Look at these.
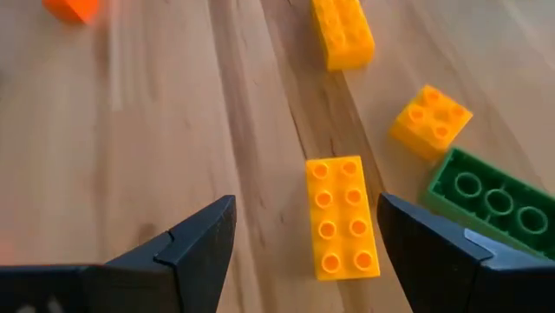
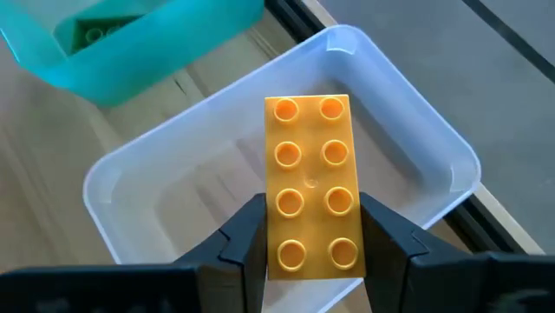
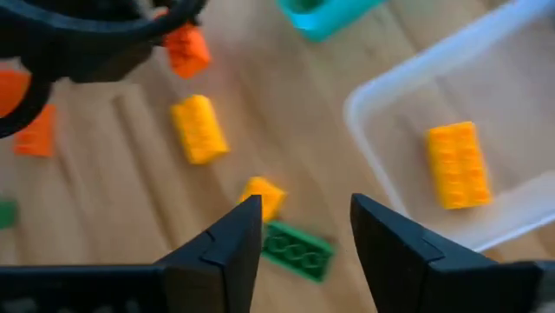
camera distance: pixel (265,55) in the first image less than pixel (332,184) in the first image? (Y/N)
N
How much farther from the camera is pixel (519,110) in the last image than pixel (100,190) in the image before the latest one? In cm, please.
6.5
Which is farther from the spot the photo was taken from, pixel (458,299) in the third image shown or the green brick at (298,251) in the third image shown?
green brick at (298,251) in the third image shown
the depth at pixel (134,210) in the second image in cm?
20.5
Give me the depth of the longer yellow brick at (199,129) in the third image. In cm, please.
27.7
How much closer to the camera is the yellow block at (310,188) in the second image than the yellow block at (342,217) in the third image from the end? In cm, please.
5.5
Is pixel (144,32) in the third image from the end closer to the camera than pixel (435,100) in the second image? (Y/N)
Y
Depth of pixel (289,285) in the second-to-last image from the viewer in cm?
19.4
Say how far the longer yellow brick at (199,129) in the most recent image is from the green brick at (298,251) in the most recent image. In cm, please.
14.8
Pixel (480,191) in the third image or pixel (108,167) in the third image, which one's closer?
pixel (480,191) in the third image
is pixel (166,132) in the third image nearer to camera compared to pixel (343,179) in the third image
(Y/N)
N
